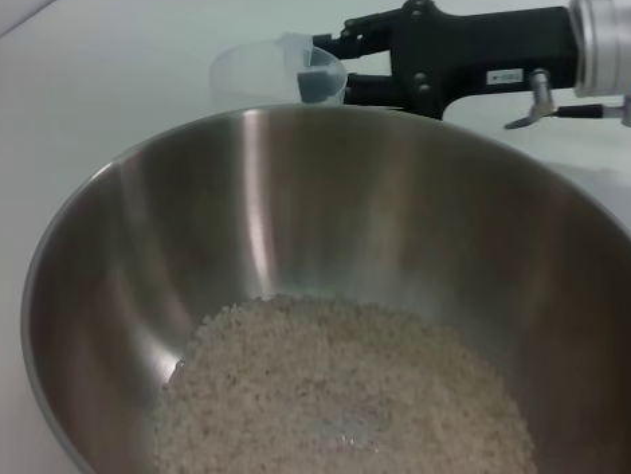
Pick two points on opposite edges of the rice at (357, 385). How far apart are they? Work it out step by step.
True span ≈ 14.2 cm
Opposite edges: (167, 385), (502, 385)
Span in pixels = 502 - 167 = 335 px
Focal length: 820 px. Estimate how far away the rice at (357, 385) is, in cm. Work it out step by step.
Distance from the camera = focal length × true span / span in pixels = 820 × 14.2 / 335 = 34.8 cm
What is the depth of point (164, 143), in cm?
35.7
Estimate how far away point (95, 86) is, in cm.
55.0
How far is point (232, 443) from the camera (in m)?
0.33
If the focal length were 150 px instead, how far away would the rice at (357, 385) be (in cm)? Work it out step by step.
Distance from the camera = focal length × true span / span in pixels = 150 × 14.2 / 335 = 6.4 cm
